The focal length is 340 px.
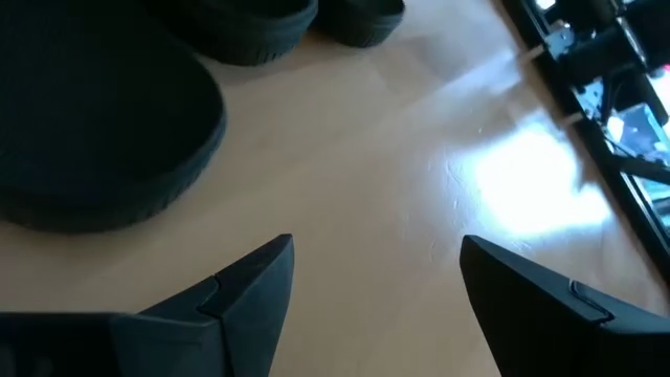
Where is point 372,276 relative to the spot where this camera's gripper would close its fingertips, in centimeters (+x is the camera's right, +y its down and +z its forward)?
(0.8, 2.5, 6.7)

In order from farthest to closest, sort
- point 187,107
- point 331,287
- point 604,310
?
point 331,287 > point 187,107 > point 604,310

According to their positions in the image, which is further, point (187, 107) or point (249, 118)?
point (249, 118)

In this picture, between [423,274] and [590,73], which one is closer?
[423,274]

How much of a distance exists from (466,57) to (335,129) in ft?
0.775

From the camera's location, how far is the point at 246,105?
165mm

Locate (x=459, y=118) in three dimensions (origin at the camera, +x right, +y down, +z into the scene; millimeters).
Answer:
(106, -64, 296)

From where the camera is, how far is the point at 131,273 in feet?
0.372

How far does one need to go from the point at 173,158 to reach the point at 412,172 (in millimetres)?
157

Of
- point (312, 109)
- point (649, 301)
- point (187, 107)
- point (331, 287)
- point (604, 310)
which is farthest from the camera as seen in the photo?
point (649, 301)

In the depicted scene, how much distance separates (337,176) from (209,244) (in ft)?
0.258

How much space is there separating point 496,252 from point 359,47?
0.174 metres

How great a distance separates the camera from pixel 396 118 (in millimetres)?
238

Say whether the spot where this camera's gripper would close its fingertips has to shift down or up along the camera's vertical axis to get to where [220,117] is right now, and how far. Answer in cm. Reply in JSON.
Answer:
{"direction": "up", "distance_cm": 4.7}

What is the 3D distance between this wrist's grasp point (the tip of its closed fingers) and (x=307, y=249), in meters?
0.055

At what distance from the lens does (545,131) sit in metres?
0.424

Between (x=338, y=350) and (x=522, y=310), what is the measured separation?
9.8 cm

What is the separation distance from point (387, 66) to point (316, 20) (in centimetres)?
6.8

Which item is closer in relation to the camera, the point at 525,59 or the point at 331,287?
the point at 331,287

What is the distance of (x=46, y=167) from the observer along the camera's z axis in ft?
0.308

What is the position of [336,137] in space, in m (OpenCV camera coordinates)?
(-0.001, -0.031, 0.196)

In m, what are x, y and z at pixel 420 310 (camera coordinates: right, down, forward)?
(0.046, 0.066, 0.188)

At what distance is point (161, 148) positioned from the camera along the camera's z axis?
0.368 feet

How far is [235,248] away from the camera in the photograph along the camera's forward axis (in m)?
0.138

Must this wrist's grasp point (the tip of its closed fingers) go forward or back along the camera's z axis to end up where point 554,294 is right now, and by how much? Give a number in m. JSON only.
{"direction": "back", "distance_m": 0.043}

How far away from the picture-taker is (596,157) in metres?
0.497

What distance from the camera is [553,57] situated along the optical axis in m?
0.478
